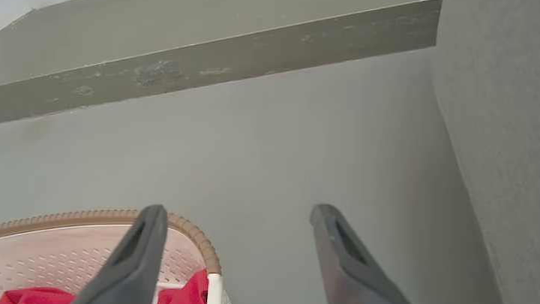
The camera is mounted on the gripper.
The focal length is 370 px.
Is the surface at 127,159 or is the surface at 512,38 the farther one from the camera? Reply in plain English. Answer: The surface at 127,159, I'd say.
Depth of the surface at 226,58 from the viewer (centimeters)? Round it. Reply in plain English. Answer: Depth: 55 cm.
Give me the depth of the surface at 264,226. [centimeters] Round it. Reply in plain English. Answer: About 41 cm from the camera.
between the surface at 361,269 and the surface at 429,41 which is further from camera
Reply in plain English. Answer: The surface at 429,41, it's more distant.
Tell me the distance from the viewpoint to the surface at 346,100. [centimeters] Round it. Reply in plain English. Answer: The camera is 51 cm from the surface at 346,100.
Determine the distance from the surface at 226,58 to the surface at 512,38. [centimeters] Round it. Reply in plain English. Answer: Close to 39 cm.
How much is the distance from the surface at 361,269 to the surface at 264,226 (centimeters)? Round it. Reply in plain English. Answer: It's about 33 cm.
